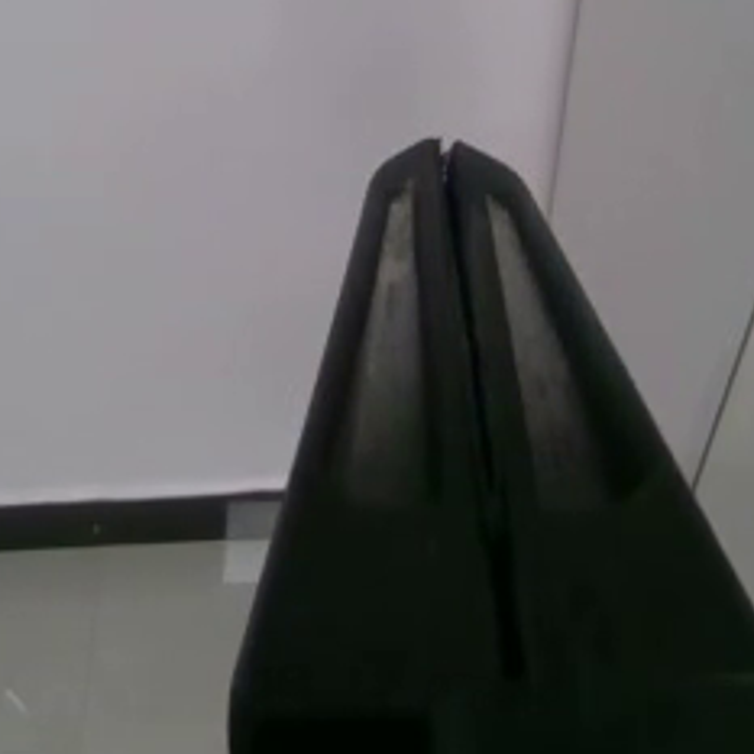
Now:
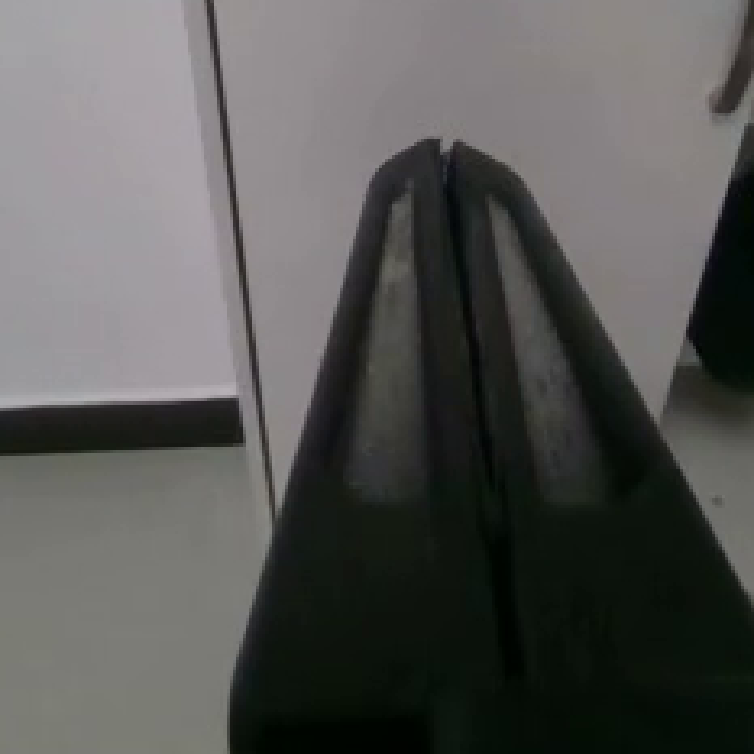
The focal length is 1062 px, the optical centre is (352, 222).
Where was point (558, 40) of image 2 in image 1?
out of view
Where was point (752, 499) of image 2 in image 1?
out of view
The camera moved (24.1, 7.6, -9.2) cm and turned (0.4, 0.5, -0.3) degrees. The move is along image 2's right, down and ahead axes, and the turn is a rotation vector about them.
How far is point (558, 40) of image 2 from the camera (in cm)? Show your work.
In image 1: out of view, so can't triangulate
Depth by eye ≈ 52.0 cm
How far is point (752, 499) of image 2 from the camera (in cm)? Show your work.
In image 1: out of view, so can't triangulate
Depth by eye ≈ 100.6 cm
